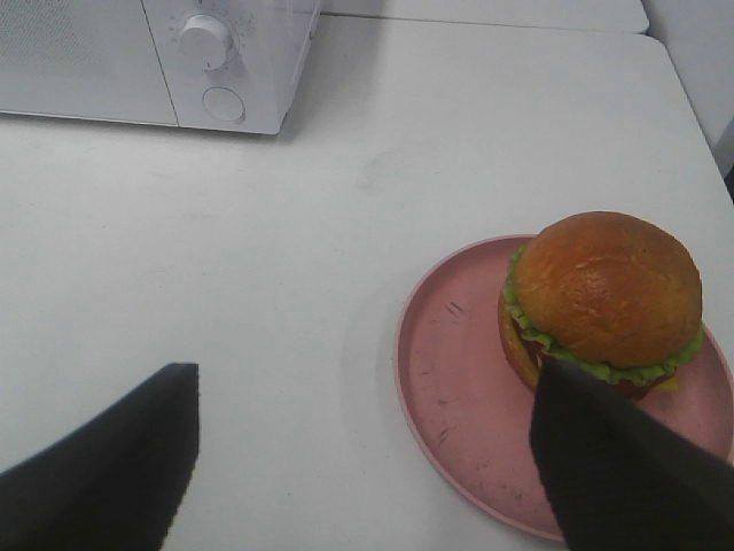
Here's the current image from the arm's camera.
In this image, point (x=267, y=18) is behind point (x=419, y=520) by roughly 5 inches.
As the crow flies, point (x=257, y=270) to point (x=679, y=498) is 15 inches.
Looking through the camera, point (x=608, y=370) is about 12 inches away.
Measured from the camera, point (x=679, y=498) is 3 inches away.
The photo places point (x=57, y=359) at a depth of 15 inches.
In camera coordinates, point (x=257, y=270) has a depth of 17 inches.
